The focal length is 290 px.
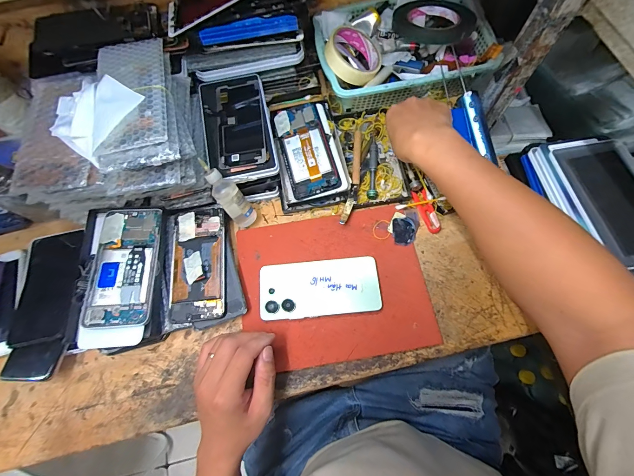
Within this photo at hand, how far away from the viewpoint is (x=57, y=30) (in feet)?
1.309

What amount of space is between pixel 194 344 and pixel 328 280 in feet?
0.644

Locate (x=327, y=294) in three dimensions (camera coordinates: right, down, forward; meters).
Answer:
(0.015, 0.075, 0.390)

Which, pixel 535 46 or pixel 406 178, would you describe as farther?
pixel 406 178

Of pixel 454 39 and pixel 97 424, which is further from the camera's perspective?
pixel 454 39

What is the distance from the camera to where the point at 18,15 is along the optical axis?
0.388 m

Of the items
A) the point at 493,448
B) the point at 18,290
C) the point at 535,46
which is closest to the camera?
the point at 535,46

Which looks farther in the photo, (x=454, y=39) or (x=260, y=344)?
(x=454, y=39)

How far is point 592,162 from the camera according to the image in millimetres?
407

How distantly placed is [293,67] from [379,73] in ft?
0.471

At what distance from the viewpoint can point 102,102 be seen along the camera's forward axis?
35.4 cm

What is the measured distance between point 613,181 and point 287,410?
0.598 meters

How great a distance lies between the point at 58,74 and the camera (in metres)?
0.400

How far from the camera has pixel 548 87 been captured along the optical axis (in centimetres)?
61.8

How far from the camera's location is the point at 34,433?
0.348 meters

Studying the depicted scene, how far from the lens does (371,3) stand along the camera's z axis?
1.608 ft

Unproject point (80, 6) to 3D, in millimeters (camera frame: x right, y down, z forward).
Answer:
(-333, -326, 412)

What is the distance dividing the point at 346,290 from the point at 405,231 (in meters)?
0.123

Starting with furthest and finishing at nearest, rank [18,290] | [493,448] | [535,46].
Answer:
[493,448]
[18,290]
[535,46]

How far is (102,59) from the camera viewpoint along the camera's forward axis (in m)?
0.387

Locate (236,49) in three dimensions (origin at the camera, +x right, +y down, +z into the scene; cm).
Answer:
(-12.3, -28.9, 44.8)

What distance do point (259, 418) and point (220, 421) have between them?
4.1 cm
